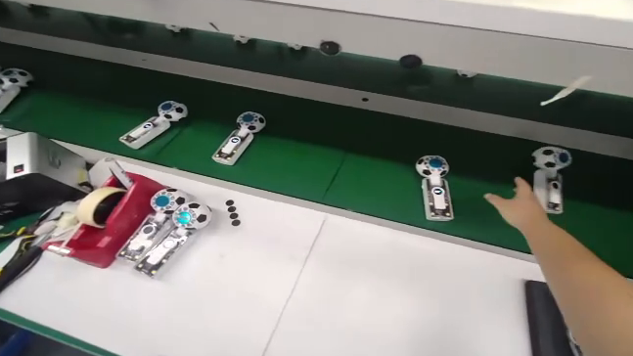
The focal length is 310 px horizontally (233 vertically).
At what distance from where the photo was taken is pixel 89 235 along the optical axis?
22.10 inches

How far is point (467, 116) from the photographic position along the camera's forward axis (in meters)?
0.755

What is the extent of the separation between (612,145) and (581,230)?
0.954ft

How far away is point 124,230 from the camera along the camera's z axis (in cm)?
58.4

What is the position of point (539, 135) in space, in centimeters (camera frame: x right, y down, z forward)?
(55.1, -14.2, 73.3)

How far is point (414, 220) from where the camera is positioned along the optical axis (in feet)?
2.000

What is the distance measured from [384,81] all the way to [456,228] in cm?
77.4

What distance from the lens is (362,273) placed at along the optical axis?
0.554 m

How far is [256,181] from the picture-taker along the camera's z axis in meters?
0.683

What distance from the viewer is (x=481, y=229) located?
0.596 m

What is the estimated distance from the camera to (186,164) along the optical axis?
0.727 metres

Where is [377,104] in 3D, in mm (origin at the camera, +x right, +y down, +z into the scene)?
(164, -261, 789)

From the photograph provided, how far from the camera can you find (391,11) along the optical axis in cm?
17.4

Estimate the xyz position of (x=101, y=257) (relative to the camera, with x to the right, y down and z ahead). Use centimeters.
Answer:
(-36.9, 17.8, 56.4)

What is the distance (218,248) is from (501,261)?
50.8 centimetres

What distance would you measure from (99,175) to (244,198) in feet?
1.112
